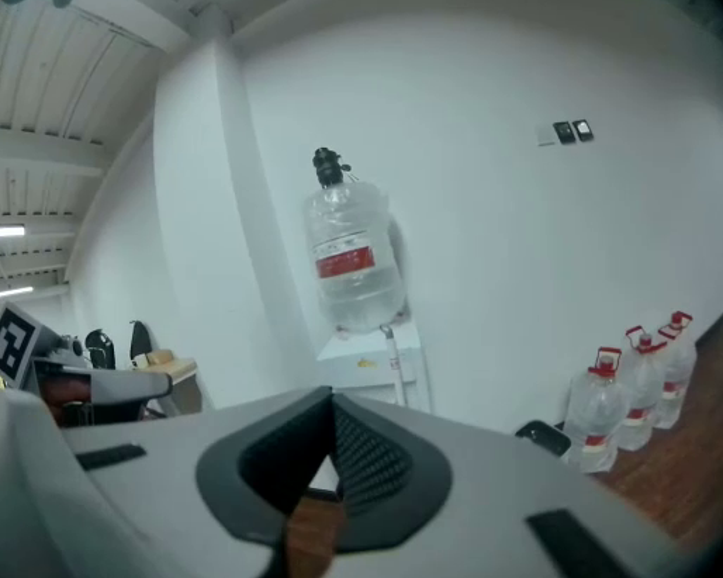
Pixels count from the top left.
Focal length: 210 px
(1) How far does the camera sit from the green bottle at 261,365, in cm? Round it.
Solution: no green bottle in view
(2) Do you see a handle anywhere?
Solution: yes
